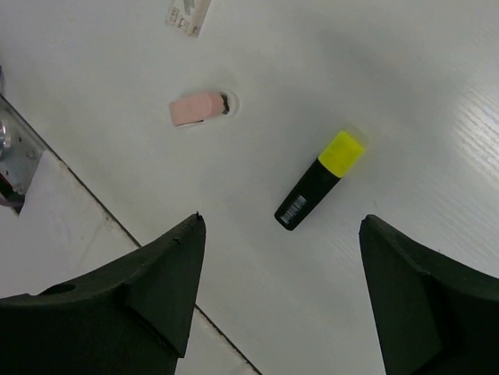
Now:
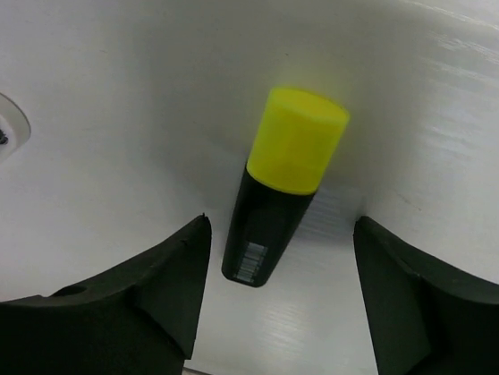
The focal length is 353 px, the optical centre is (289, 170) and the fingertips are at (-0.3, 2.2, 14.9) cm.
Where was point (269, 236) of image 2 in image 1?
[312, 194]
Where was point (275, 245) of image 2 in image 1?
[311, 202]
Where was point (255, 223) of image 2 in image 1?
[309, 184]
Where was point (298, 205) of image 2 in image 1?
[331, 181]
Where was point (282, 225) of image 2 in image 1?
[320, 189]
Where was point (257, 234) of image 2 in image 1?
[307, 191]
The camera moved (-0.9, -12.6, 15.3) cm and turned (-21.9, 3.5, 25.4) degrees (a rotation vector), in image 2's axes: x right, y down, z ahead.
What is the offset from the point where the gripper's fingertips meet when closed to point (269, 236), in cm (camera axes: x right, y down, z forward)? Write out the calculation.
Match in image 1: (312, 194)
Lens distortion: small
Corrected for the turn = (312, 194) rotated by (21.9, -3.5, -25.4) degrees = (269, 52)
Parallax in y = 52 − 236 = -184 px
Pixels from centre = 52 − 170 = -118 px
Depth = (focal length × move down − pixels from centre × move ahead) ÷ parallax = (353 × (-12.6) − (-118) × 15.3) ÷ (-184) = (-4447.8 − (-1805.4)) ÷ (-184) = -2642.4 ÷ (-184) = 14.4 cm
Right of the camera = (x − centre x) × depth ÷ focal length = (269 − 289) × 14.4 ÷ 353 = -0.8 cm
Down from the camera = (y − centre y) × depth ÷ focal length = (236 − 170) × 14.4 ÷ 353 = 2.7 cm
From the fingertips = (right, down, depth) − fingertips = (-0.8, 2.7, 14.4) − (-0.3, 2.2, 14.9) = (-0.5, 0.5, -0.5) cm
Between the fingers? yes
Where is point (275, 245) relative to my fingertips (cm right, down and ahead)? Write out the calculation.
Match in image 1: (311, 202)
Lens distortion: small
Corrected for the turn = (311, 202) rotated by (21.9, -3.5, -25.4) degrees = (272, 60)
Parallax in y = 60 − 245 = -185 px
Pixels from centre = 60 − 170 = -110 px
Depth = (focal length × move down − pixels from centre × move ahead) ÷ parallax = (353 × (-12.6) − (-110) × 15.3) ÷ (-185) = (-4447.8 − (-1683)) ÷ (-185) = -2764.8 ÷ (-185) = 14.9 cm
Right of the camera = (x − centre x) × depth ÷ focal length = (275 − 289) × 14.9 ÷ 353 = -0.6 cm
Down from the camera = (y − centre y) × depth ÷ focal length = (245 − 170) × 14.9 ÷ 353 = 3.2 cm
From the fingertips = (right, down, depth) − fingertips = (-0.6, 3.2, 14.9) − (-0.3, 2.2, 14.9) = (-0.3, 1.0, 0.0) cm
Between the fingers? yes
